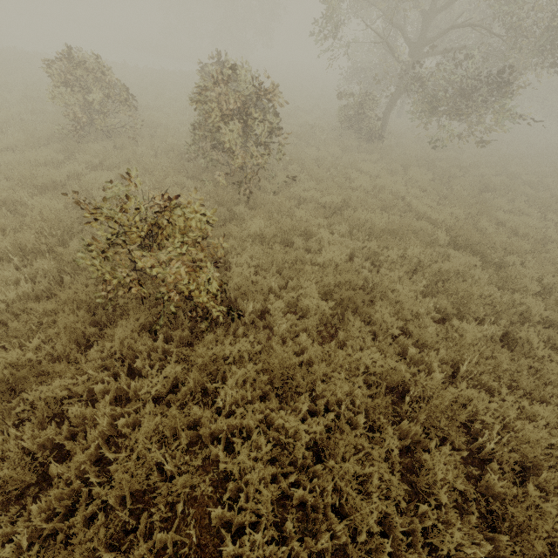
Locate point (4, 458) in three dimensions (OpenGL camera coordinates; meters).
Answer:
(-2.86, -1.87, -2.91)

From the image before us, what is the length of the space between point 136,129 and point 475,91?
12652 millimetres

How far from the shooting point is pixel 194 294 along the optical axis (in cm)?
361

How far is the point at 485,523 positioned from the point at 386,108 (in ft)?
56.5

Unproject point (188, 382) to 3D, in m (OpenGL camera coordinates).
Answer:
(-1.24, -1.42, -3.82)

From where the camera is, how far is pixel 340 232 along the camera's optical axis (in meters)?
7.13

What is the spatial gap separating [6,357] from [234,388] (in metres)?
2.60

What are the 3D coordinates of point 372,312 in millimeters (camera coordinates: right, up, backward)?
(1743, -624, -5188)

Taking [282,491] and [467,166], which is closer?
[282,491]

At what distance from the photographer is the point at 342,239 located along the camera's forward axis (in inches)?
269

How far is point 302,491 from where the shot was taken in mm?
2922

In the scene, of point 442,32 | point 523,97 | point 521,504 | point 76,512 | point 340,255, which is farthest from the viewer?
point 523,97

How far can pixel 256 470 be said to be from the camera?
2891 millimetres

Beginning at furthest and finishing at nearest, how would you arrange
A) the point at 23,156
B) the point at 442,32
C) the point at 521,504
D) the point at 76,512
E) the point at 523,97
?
the point at 523,97, the point at 442,32, the point at 23,156, the point at 521,504, the point at 76,512

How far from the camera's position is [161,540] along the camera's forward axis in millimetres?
2629

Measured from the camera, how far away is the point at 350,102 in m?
13.1

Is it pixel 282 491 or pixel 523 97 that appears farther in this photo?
pixel 523 97

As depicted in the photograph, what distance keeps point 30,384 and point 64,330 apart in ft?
2.38

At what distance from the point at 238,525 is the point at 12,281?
492cm

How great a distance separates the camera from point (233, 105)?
6.83 m
